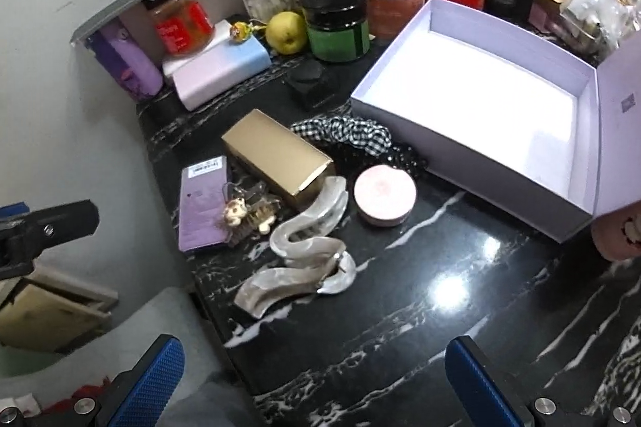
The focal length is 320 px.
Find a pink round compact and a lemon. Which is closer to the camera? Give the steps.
Pink round compact: at (385, 194), depth ≈ 25.9 cm
Lemon: at (288, 31), depth ≈ 31.7 cm
Depths: 25.9 < 31.7
Closer to the camera: pink round compact
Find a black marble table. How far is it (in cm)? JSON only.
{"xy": [425, 330], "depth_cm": 23.7}
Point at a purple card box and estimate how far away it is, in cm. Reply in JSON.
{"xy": [203, 205], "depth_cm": 28.1}
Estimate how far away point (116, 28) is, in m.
0.251
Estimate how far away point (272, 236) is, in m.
0.245
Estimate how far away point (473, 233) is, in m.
0.256
